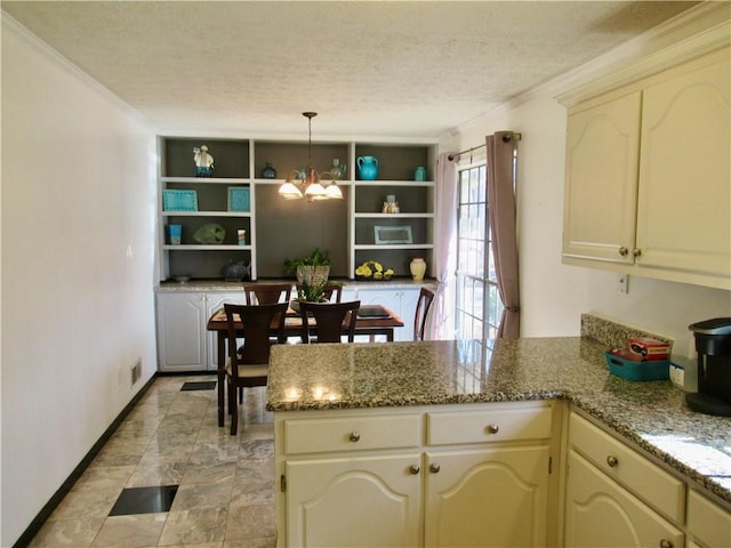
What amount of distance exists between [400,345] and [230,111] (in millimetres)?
2561

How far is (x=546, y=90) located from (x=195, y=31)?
210cm

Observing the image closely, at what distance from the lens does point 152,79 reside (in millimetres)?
3236

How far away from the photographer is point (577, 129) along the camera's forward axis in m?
2.34

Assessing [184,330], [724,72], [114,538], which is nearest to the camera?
[724,72]

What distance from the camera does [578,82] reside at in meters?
2.99

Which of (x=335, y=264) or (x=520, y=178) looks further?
(x=335, y=264)

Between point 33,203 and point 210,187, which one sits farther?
point 210,187

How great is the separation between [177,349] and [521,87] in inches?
148

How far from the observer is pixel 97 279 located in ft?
11.1

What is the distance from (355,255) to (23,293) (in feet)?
12.4

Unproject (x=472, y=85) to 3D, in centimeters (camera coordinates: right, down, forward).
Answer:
(67, -119, 335)

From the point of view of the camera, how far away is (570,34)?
2.42 m

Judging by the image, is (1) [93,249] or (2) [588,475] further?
(1) [93,249]

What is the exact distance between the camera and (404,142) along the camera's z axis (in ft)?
18.2

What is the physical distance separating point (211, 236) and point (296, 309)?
179 cm

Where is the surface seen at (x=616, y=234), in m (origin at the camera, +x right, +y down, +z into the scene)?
(0.99, -0.15, 2.08)

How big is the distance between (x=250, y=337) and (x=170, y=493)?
1085mm

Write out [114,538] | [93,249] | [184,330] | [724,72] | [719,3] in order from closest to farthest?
[724,72], [719,3], [114,538], [93,249], [184,330]

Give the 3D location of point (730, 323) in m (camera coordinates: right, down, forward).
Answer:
(1.16, 0.16, 1.68)

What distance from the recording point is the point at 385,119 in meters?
4.52

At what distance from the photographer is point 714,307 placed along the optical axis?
2035 millimetres

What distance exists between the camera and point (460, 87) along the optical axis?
3.40 meters
